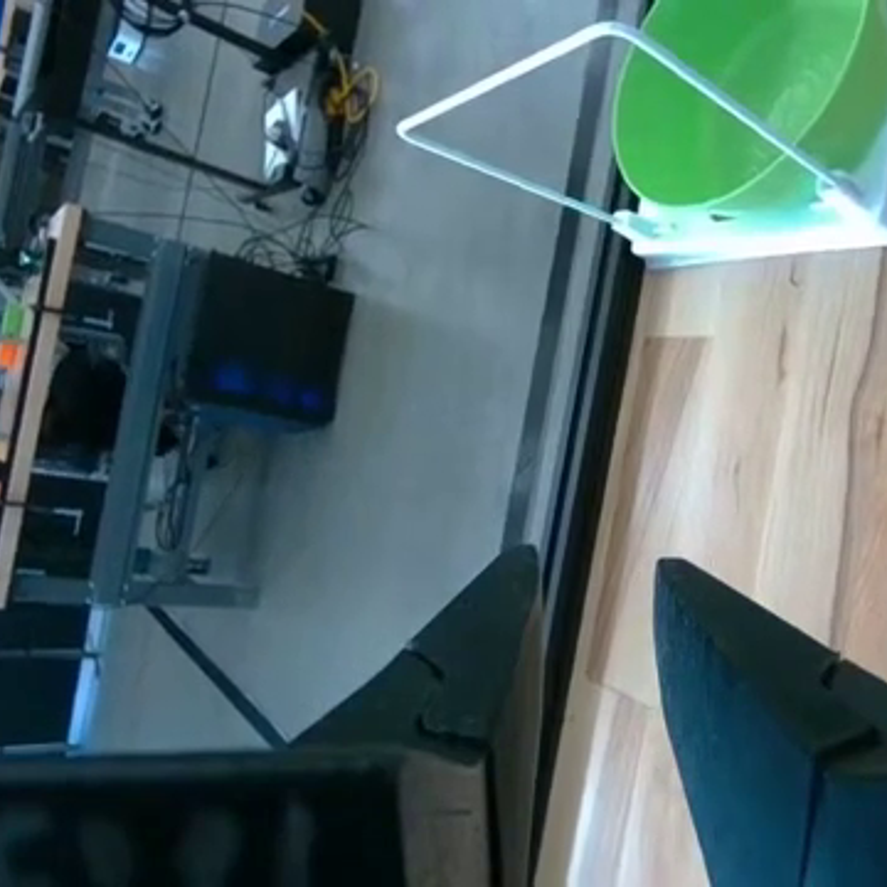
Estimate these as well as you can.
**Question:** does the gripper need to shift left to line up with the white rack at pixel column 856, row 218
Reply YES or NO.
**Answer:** NO.

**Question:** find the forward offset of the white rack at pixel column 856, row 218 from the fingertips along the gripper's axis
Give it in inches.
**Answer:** About 8.8 inches.

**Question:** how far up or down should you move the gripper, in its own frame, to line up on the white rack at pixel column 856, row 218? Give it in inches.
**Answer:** Up by 1.4 inches.

